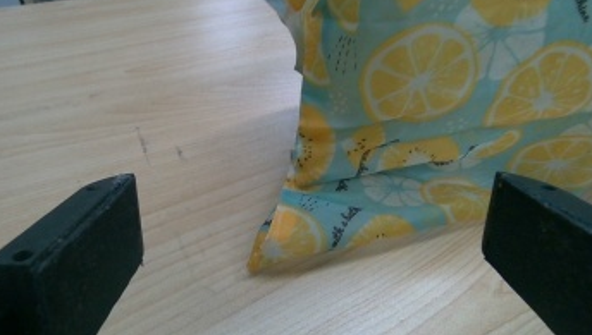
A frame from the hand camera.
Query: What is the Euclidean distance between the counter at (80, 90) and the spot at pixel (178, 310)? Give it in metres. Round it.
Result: Roughly 0.21 m in a straight line.
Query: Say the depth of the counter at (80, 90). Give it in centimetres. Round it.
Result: The counter at (80, 90) sits about 29 cm away.
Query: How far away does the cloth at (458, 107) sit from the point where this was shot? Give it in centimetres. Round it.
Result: Maybe 18 cm.
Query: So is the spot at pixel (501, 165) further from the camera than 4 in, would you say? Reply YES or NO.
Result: YES
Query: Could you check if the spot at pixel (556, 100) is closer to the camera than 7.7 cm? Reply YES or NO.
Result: NO
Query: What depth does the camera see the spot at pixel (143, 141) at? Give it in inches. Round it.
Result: It's roughly 10 in from the lens.
